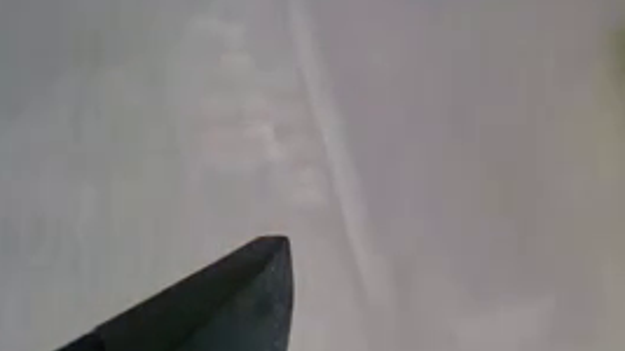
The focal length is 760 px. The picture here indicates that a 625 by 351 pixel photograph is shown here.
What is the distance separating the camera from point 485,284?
297mm

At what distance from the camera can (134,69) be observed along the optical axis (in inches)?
13.42

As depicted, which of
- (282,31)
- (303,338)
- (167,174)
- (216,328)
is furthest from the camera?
(282,31)

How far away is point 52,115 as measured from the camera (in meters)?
0.325

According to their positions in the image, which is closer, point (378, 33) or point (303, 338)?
point (303, 338)

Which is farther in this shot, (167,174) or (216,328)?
(167,174)

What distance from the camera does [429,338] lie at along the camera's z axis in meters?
0.284

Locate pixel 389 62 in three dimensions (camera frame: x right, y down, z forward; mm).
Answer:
(37, -53, 353)

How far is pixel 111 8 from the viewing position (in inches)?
14.08

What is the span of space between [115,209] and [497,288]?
0.150m

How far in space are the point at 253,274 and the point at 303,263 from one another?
7.97 inches

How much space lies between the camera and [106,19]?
13.95 inches

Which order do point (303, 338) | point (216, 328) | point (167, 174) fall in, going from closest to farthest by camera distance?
1. point (216, 328)
2. point (303, 338)
3. point (167, 174)

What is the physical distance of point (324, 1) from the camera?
0.370 metres

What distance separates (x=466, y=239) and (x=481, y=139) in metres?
0.052

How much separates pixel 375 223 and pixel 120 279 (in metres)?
0.097

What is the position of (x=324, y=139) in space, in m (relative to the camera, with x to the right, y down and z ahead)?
(0.006, -0.016, 0.328)

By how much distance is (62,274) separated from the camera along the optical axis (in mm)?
289

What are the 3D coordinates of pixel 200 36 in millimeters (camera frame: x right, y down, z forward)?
(-49, -63, 353)

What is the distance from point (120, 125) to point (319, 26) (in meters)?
0.101

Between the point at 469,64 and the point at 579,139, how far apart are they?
6.3cm

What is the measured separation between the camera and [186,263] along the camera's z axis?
0.295 m
